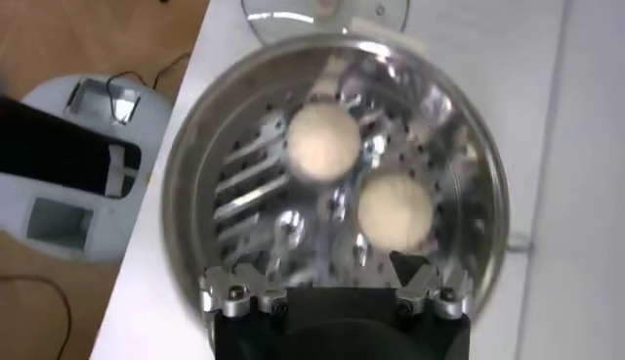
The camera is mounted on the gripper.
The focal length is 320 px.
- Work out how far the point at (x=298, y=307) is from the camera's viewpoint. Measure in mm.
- approx. 149 millimeters
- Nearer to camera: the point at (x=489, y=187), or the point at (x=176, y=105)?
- the point at (x=489, y=187)
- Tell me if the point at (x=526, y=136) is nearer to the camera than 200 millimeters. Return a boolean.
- false
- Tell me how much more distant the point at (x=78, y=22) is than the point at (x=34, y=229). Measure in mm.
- approx. 347 millimeters
